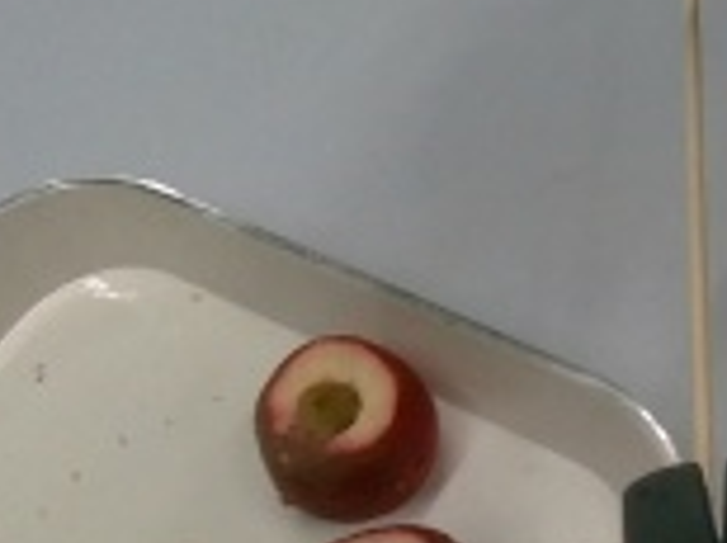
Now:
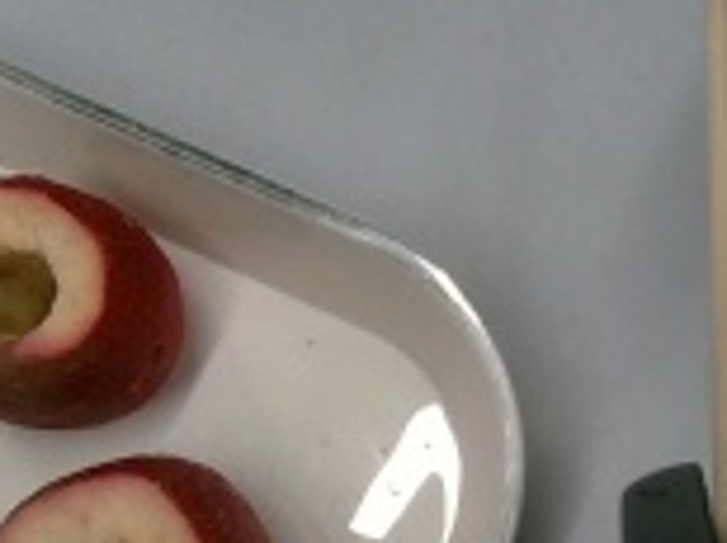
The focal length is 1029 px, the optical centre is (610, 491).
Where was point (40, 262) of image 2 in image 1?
[350, 391]
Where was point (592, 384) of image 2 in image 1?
out of view
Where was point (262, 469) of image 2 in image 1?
out of view
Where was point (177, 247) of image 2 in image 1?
[436, 399]
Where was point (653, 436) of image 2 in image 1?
out of view
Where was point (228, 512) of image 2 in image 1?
out of view
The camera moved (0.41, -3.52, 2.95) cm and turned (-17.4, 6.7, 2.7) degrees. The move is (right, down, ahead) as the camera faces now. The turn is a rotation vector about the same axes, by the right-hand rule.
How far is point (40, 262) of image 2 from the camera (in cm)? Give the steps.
Same point in image 1: (350, 391)
Lens distortion: small
Without the rotation = (350, 391) rotated by (17.4, -6.7, -2.7) degrees = (176, 61)
Shift in y = 61 - 262 = -201 px
Pixels from centre = 61 - 491 = -430 px
Depth = (focal length * move down - pixels from centre * move ahead) / shift = (1029 * (-3.52) - (-430) * 2.95) / (-201) = (-3622.08 - (-1268.5)) / (-201) = -2353.58 / (-201) = 11.7 cm
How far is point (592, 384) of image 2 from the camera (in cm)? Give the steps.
Same point in image 1: out of view, so can't triangulate
Estimated depth: about 13.7 cm
